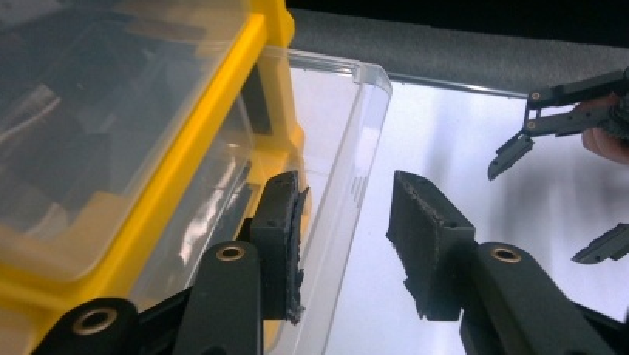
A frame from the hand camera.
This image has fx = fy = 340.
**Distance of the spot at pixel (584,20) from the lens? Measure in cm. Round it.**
114

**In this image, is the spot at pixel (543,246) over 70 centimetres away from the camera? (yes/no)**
no

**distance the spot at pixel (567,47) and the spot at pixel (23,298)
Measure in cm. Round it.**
158

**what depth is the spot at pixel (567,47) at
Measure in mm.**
1203

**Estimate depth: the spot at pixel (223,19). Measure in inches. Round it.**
5

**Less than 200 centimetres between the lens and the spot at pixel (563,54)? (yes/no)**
yes

